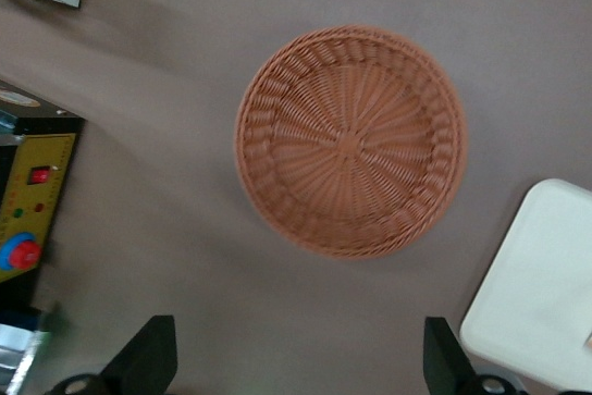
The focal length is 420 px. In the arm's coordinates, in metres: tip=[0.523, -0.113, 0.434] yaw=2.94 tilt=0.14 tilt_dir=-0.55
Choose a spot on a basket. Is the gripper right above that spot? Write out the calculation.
Basket: at (350, 140)
Going straight down, the gripper lands at: (366, 188)
Error right in the picture ~ -0.020 m
Error up in the picture ~ 0.064 m
Picture right, in the arm's axes = (cos(yaw), sin(yaw)) = (cos(2.94), sin(2.94)) = (-0.980, 0.200)
Picture up, in the arm's axes = (-sin(yaw), cos(yaw)) = (-0.200, -0.980)
Move = error right * picture right + error up * picture up = -0.020 * (-0.980, 0.200) + 0.064 * (-0.200, -0.980) = (0.007, -0.067) m
Target = tip + move = (0.523, -0.113) + (0.007, -0.067) = (0.530, -0.180) m
Distance to move = sqrt(0.007**2 + (-0.067)**2) = 0.067 m
Lined up (within 0.02 m)? 0.067 >= 0.02, so no
